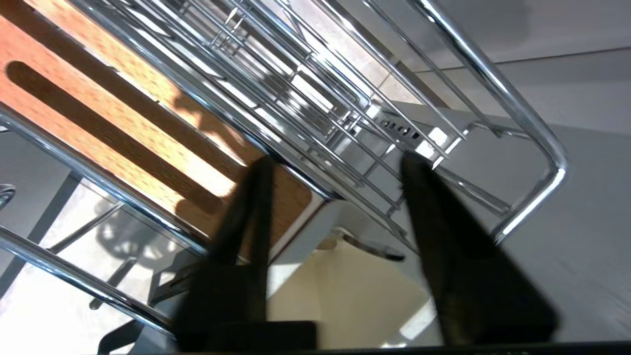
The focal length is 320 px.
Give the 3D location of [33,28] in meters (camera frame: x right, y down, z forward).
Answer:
(-0.105, -0.057, 0.120)

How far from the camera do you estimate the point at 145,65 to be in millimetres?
124

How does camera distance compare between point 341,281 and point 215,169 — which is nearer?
point 215,169

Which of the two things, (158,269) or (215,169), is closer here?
(215,169)

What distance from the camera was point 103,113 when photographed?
128 millimetres

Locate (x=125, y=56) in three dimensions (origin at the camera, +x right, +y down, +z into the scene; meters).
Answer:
(-0.072, -0.048, 0.123)

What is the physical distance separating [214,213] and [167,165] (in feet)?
0.090

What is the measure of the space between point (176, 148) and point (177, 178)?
0.013 meters

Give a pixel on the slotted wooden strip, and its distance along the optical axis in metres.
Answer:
[123,128], 0.129 metres

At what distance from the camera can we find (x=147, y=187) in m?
0.134

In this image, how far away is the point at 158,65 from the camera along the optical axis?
0.123m

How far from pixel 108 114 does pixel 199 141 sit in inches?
1.46

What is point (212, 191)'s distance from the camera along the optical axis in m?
0.135

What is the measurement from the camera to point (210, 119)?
0.424ft

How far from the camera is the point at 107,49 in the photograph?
12.2 cm

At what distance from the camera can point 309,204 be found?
13.0 centimetres

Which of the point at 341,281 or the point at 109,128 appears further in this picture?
the point at 341,281
